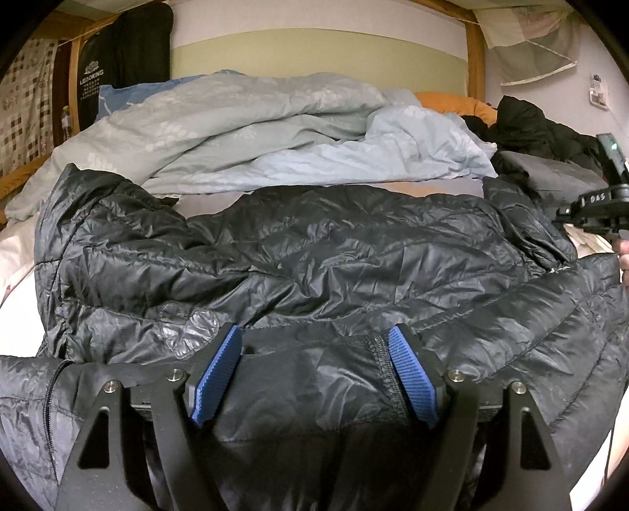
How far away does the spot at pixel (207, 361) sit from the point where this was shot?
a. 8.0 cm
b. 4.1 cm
a. 8.0 cm

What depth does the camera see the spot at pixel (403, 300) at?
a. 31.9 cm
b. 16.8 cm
b. 16.8 cm

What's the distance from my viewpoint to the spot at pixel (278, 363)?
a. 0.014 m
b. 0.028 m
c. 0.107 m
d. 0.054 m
c. 0.107 m

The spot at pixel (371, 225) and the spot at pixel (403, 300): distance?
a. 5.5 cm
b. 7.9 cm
b. 7.9 cm

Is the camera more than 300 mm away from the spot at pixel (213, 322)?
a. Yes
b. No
b. No

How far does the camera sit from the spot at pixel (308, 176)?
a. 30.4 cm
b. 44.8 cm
b. 44.8 cm

